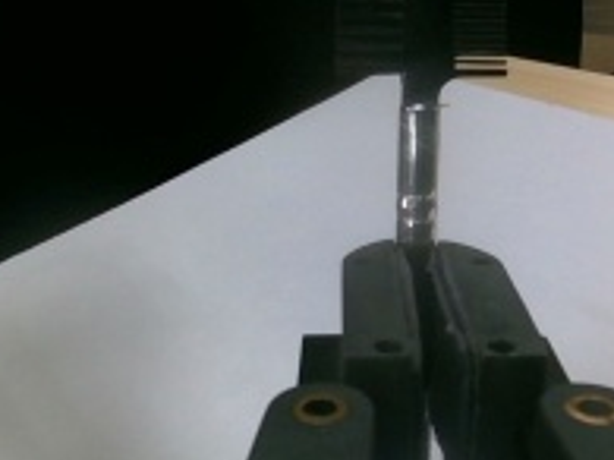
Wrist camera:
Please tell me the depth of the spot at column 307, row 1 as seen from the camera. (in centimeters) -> 105.4
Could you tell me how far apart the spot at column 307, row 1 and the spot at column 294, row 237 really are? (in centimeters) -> 71.2
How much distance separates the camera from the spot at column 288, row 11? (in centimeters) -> 104.5
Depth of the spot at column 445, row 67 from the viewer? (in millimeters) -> 88
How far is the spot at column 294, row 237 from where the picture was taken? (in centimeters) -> 43.5
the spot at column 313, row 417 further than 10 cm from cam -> No
